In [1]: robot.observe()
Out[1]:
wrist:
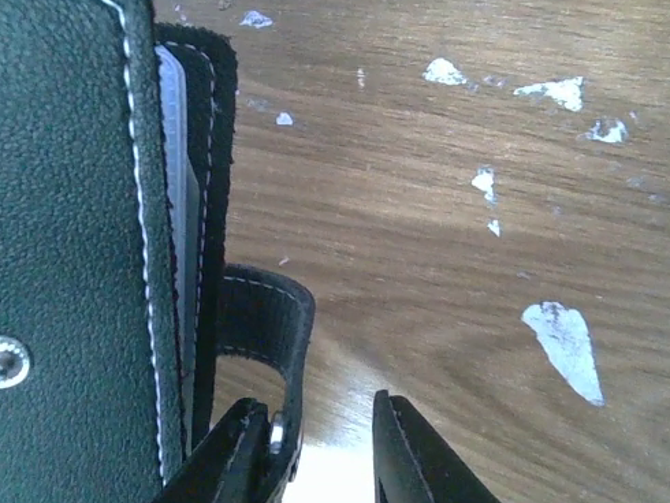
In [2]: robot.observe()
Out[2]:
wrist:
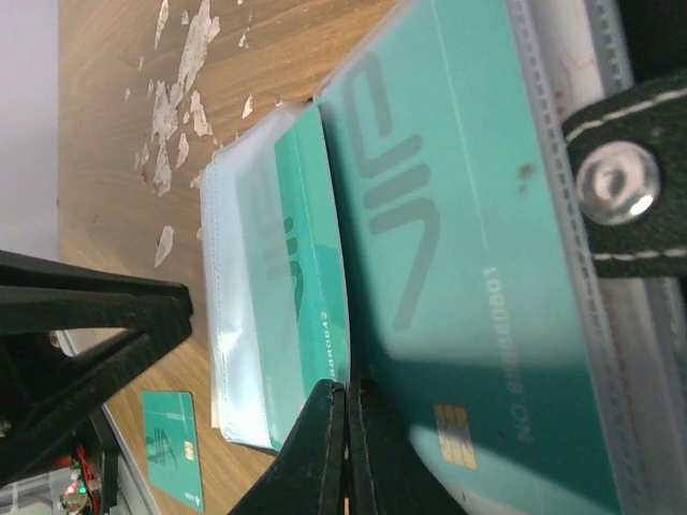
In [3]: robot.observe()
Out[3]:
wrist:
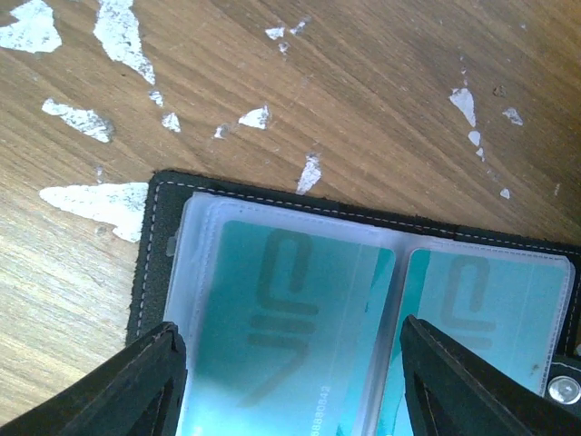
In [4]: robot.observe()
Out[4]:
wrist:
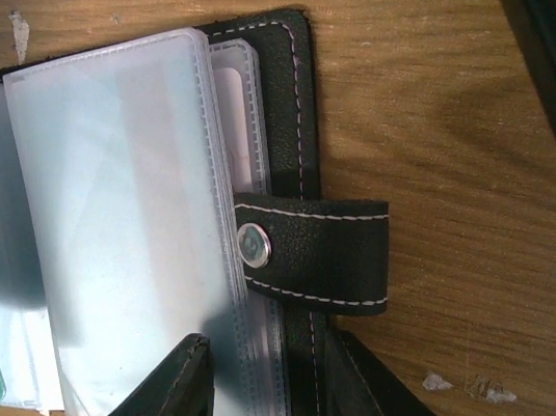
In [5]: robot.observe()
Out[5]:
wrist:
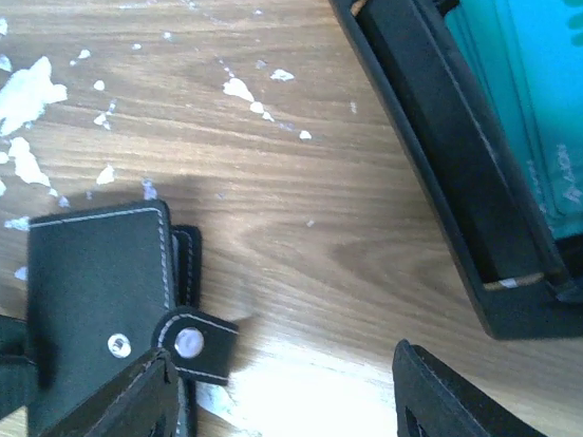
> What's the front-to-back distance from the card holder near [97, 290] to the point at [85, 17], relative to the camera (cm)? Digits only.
4
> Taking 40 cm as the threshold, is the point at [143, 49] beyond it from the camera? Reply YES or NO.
NO.
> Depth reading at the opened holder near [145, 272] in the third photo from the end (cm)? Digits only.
11
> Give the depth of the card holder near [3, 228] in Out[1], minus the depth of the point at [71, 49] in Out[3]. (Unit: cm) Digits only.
-3
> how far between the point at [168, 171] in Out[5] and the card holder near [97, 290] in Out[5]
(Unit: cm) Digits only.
6
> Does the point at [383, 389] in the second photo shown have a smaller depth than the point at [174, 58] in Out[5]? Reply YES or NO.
YES.
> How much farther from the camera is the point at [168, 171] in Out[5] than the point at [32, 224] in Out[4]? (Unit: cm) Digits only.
7
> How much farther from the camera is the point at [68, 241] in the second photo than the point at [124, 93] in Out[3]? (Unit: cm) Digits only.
38
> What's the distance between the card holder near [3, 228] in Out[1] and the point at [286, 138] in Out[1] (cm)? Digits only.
7
